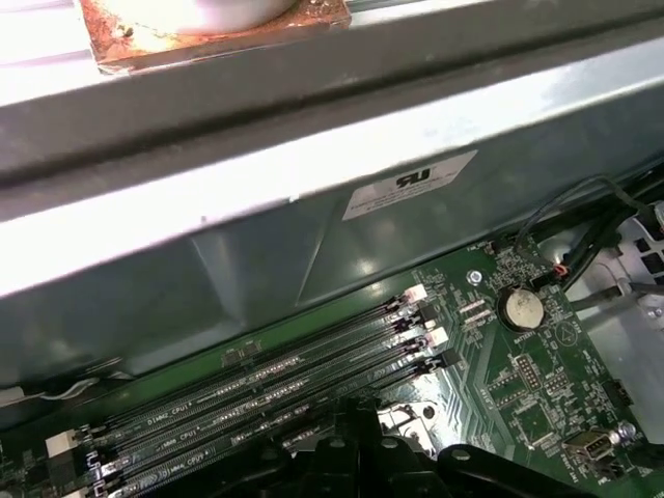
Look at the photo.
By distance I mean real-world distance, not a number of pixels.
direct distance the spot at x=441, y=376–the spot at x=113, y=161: 7.1 inches.
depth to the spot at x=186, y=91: 1.7 inches.
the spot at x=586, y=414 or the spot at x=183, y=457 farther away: The spot at x=586, y=414.
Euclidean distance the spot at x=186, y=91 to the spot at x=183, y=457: 6.4 inches.
